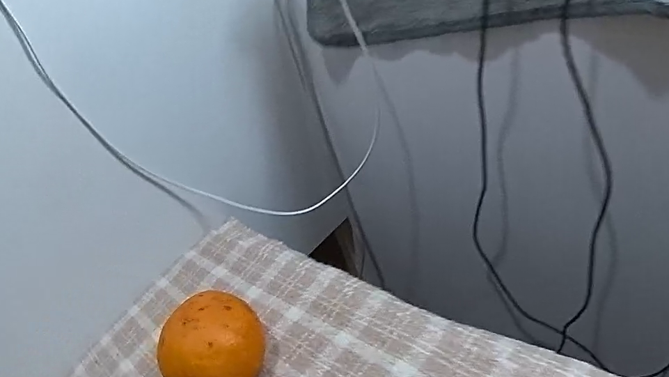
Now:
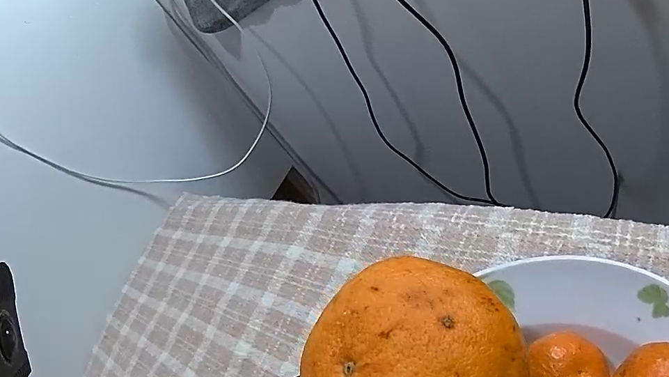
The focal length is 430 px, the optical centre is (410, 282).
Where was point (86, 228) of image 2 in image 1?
[106, 223]
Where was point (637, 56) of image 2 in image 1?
out of view
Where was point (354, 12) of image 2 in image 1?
[508, 93]
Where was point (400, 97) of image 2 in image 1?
[510, 198]
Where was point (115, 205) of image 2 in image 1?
[148, 206]
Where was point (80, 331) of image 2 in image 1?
[65, 342]
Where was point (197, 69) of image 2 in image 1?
[285, 78]
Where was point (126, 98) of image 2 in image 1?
[200, 82]
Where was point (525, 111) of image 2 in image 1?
[637, 258]
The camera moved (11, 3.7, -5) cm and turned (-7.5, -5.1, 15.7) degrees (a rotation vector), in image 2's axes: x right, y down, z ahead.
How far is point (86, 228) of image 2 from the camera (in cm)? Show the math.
In image 1: (106, 223)
Lens distortion: too large to triangulate
Depth: about 37.3 cm
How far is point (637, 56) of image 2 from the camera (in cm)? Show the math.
In image 1: out of view, so can't triangulate
Depth: about 27.1 cm
